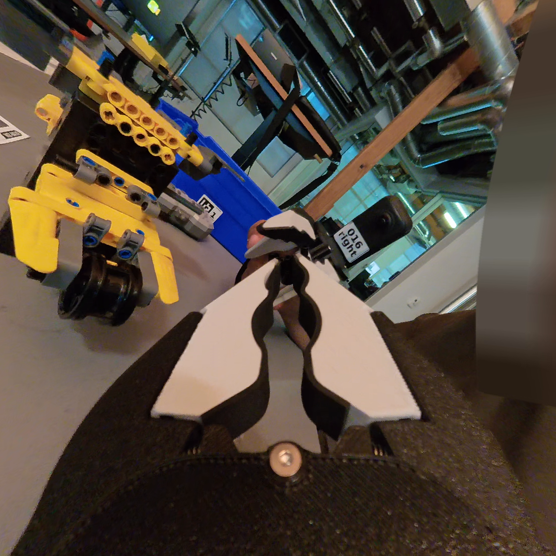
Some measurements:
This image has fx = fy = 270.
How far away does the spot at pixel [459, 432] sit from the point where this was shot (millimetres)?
approximately 57mm
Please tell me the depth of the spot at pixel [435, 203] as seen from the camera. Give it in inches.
approximately 148.5in
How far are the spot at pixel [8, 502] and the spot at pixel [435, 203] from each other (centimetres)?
approximately 449.6cm
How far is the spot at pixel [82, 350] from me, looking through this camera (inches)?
approximately 6.5in
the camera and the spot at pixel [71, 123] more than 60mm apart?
yes
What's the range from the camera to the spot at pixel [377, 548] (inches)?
approximately 1.5in
